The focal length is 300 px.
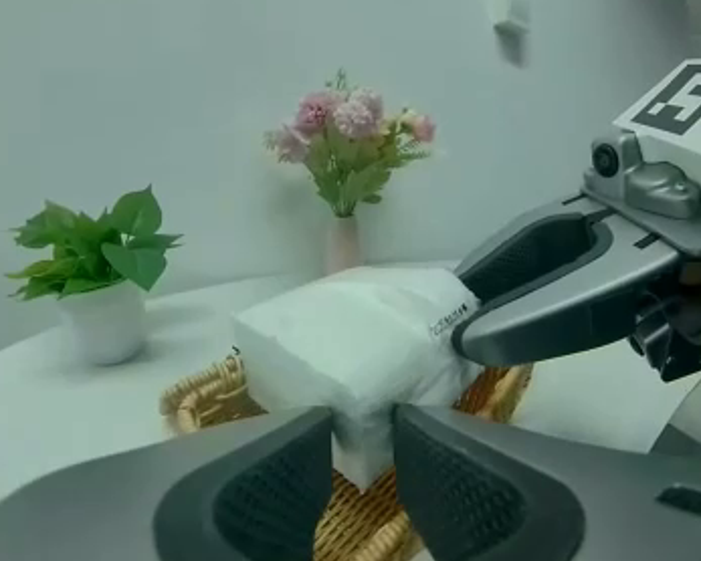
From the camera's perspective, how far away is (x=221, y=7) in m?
0.376

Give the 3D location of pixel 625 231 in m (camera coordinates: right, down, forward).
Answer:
(0.127, -0.021, 0.111)

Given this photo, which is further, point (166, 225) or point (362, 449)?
point (166, 225)

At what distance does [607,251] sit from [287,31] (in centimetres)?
57.1

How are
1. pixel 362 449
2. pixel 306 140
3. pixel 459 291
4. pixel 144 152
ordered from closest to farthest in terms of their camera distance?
1. pixel 362 449
2. pixel 459 291
3. pixel 306 140
4. pixel 144 152

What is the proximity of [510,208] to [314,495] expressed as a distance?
837 mm

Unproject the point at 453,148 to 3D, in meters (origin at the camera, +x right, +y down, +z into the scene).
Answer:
(0.230, -0.295, 0.626)

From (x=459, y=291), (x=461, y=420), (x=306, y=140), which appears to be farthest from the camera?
(x=306, y=140)

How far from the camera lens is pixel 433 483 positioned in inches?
3.20

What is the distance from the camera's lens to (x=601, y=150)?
0.402 feet

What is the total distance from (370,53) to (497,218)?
1.679 feet

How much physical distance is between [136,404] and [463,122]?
29.92 inches

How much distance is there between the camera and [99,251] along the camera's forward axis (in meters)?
0.280

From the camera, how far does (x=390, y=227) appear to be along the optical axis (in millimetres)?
635

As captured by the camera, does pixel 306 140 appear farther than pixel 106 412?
Yes

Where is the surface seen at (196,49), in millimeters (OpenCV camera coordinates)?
(-254, -372, 392)

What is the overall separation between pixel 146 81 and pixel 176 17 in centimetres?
11.9

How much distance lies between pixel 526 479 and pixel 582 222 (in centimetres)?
14.5

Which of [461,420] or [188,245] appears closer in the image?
[461,420]

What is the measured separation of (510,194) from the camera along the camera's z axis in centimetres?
73.5

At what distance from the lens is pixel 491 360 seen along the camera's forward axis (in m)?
0.125

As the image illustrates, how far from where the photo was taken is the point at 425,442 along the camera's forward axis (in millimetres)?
85

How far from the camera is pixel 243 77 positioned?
0.436 metres
